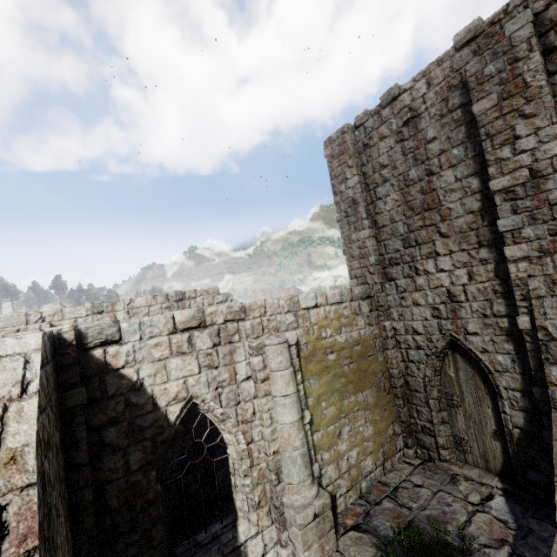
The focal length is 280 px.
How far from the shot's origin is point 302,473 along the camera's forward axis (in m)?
6.48

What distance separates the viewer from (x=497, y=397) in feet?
24.7

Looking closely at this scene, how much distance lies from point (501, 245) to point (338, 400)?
19.7ft

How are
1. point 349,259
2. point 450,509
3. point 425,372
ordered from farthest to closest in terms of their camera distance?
point 349,259 → point 425,372 → point 450,509

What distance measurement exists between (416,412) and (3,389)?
10.5m

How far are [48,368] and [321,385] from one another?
6.25 meters

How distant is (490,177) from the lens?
680 centimetres

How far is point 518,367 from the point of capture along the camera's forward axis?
23.0 ft

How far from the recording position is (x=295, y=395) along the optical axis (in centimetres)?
676

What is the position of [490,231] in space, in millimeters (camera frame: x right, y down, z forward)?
(5499, -1208, 7227)

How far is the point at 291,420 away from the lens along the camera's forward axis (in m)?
6.57

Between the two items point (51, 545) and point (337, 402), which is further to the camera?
point (337, 402)

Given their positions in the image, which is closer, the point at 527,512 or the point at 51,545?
the point at 51,545

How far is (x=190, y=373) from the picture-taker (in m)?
5.99

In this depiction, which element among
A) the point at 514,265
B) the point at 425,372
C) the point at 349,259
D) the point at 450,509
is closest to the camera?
the point at 514,265

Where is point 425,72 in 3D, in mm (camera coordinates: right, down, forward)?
(4299, -6034, 8164)

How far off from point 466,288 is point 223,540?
8.57 metres

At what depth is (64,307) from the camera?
8.17m

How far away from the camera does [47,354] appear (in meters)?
3.91

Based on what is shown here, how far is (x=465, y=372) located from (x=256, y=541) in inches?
280

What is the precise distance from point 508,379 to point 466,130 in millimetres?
6641

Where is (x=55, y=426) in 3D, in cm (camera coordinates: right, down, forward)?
(-311, 207, 388)
